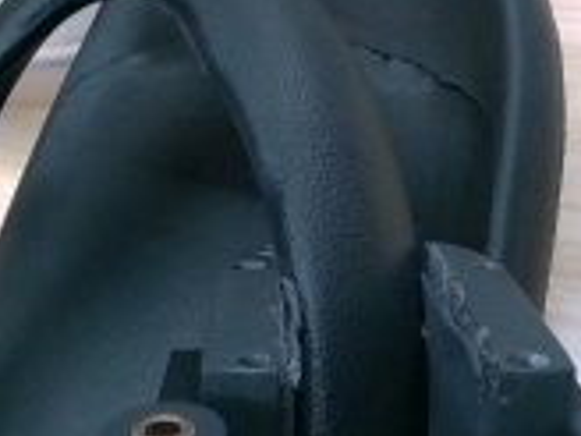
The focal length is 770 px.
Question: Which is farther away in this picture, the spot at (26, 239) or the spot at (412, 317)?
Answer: The spot at (26, 239).

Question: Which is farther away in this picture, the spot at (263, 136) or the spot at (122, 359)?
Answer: The spot at (122, 359).

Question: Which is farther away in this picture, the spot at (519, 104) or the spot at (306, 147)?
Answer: The spot at (519, 104).

